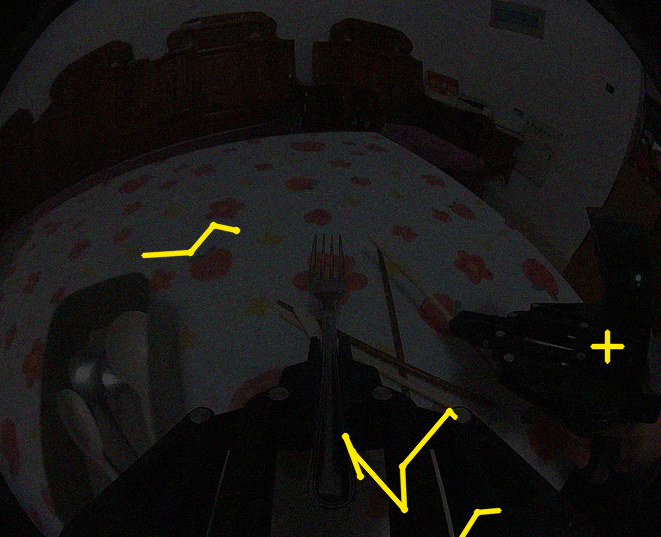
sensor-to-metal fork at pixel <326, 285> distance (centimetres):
18.3
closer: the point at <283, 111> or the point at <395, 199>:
point at <395, 199>
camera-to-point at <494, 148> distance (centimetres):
112.6
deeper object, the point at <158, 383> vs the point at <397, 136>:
point at <397, 136>
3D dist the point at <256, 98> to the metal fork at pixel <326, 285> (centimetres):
117.7
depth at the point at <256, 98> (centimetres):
92.1
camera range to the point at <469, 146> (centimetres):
104.2
